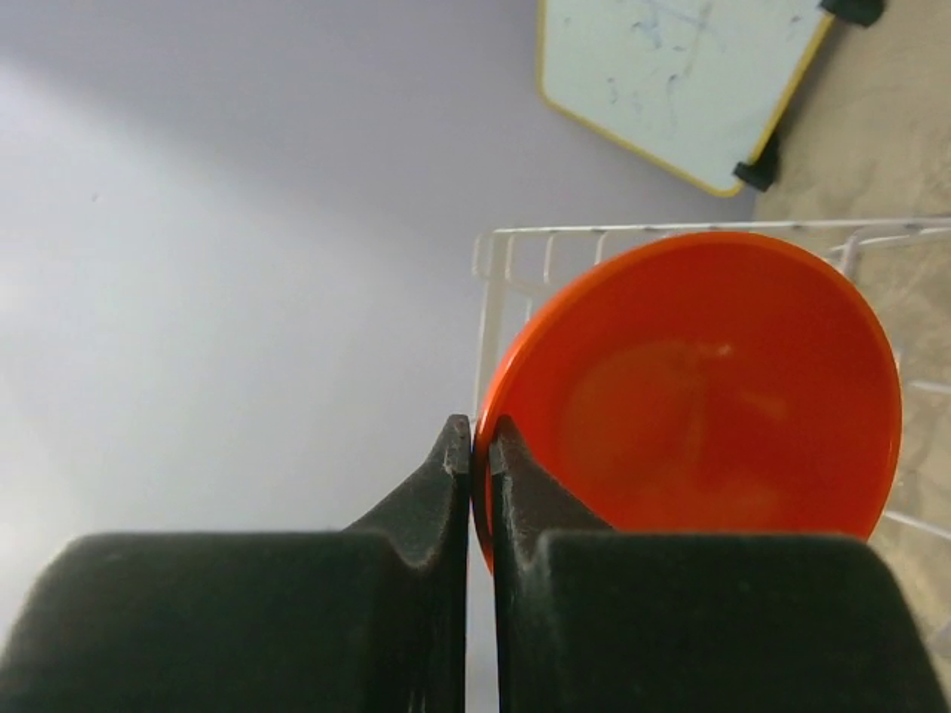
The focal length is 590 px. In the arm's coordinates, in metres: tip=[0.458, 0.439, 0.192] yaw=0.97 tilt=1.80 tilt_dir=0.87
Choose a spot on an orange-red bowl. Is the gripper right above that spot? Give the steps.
Orange-red bowl: pixel (705, 386)
Spot straight below the gripper: right of the picture
Gap right in the picture ≈ 0.033 m (measured parallel to the ground, though from here the point appears left of the landing spot)
Gap up in the picture ≈ 0.005 m
Picture right, in the arm's axes = (cos(yaw), sin(yaw)) = (cos(0.97), sin(0.97)) = (0.565, 0.825)
Picture up, in the arm's axes = (-sin(yaw), cos(yaw)) = (-0.825, 0.565)
Move = gap right × picture right + gap up × picture up = 0.033 × (0.565, 0.825) + 0.005 × (-0.825, 0.565) = (0.015, 0.030) m
Target = tip + move = (0.458, 0.439) + (0.015, 0.030) = (0.473, 0.469) m
Length of the move = √(0.015² + 0.030²) = 0.034 m
Lined up (within 0.02 m)? 0.034 ≥ 0.02, so no
